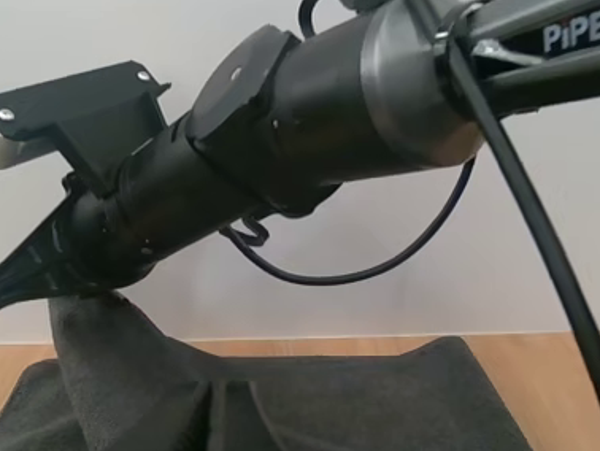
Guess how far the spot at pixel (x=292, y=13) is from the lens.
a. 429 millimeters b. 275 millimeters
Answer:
a. 429 millimeters
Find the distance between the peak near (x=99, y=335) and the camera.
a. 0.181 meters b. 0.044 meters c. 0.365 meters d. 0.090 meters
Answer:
c. 0.365 meters
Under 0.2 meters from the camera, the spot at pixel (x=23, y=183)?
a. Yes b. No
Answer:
b. No
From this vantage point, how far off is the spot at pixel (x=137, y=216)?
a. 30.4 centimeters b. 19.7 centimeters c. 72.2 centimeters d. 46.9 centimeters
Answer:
a. 30.4 centimeters
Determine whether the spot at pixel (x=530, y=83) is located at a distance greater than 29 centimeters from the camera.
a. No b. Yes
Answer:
a. No
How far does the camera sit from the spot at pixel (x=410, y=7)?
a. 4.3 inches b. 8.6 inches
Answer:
b. 8.6 inches
